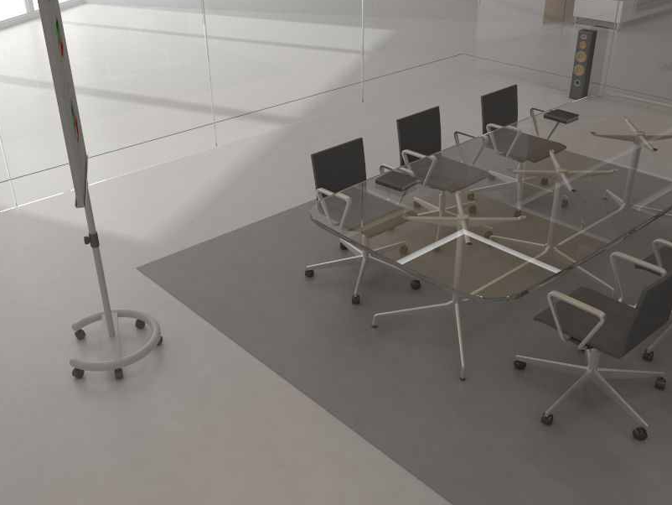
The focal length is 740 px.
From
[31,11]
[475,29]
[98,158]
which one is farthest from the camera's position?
[475,29]

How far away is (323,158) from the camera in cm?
451

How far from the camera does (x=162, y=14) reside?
6.02 meters

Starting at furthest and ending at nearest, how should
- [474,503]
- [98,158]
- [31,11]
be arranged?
[98,158] > [31,11] > [474,503]

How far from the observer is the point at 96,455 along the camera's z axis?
339 centimetres

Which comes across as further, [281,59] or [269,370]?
[281,59]

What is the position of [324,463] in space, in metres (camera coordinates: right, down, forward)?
(-0.05, 0.95, 3.34)

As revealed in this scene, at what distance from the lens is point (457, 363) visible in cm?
396

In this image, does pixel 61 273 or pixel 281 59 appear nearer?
pixel 61 273

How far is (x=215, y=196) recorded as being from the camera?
5.88 meters

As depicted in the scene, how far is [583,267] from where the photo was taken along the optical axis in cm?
484

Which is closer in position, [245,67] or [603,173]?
[603,173]

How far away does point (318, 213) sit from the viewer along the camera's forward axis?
3.93 m

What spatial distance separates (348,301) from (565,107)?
2261 mm

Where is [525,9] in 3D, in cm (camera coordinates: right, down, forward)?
(209, -267, 822)

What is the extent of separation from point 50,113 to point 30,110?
0.16 metres

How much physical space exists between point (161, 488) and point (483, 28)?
7.04 meters

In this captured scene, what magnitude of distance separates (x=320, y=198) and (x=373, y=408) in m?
1.36

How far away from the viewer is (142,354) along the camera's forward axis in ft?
12.8

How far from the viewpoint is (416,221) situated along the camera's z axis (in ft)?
12.6

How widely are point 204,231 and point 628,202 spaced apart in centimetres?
284

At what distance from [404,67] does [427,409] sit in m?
5.35

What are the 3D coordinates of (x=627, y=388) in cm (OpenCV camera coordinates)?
(146, 68, 377)
